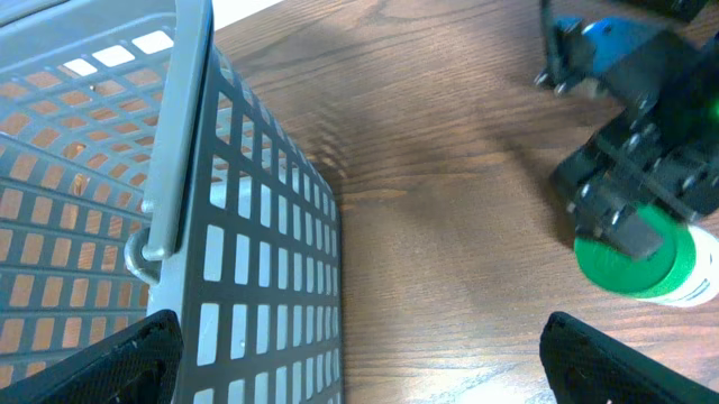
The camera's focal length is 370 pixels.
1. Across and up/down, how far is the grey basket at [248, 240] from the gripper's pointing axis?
6.1 cm to the left, 3.4 cm down
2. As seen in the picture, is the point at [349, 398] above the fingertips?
no
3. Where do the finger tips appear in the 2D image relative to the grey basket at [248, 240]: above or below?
below
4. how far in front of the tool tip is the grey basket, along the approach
approx. 9.9 cm
